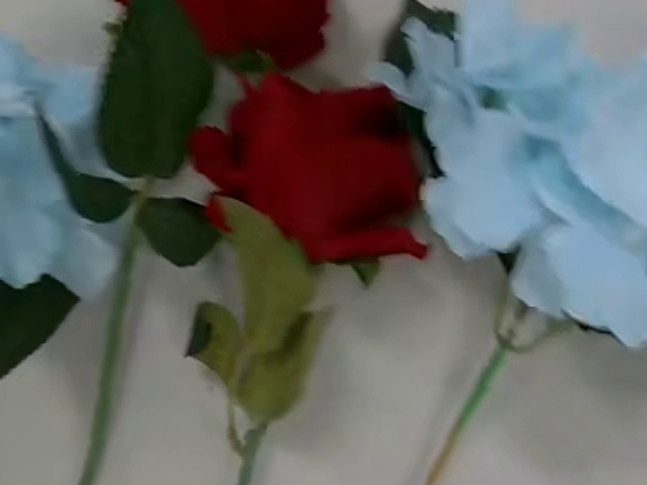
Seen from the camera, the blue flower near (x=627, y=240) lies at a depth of 0.210 meters.
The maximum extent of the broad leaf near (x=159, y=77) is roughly 0.055 meters.
